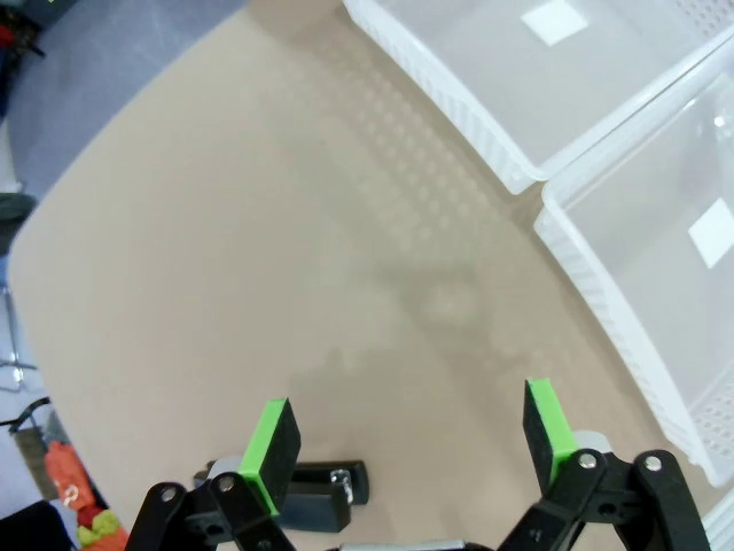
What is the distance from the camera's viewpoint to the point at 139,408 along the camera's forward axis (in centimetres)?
29.7

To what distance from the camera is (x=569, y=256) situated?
9.06 inches

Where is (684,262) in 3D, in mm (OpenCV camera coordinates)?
(233, -14, 243)

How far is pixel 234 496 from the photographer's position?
0.090 meters

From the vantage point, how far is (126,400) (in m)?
0.300

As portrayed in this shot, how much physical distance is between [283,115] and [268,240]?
0.097 metres

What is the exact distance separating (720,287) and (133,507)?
1.718 ft

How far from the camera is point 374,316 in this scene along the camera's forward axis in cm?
27.5

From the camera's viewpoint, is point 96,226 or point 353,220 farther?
point 96,226

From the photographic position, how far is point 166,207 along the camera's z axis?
0.998 feet

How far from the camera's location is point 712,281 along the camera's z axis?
238 millimetres

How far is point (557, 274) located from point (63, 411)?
0.441 metres

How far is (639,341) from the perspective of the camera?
186mm

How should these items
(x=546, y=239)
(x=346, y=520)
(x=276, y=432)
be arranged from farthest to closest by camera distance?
(x=546, y=239) > (x=346, y=520) > (x=276, y=432)

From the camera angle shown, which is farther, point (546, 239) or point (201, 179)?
point (201, 179)

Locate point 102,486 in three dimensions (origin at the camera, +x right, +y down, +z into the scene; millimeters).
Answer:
(-247, 191, 299)

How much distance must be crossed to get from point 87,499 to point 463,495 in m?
1.534
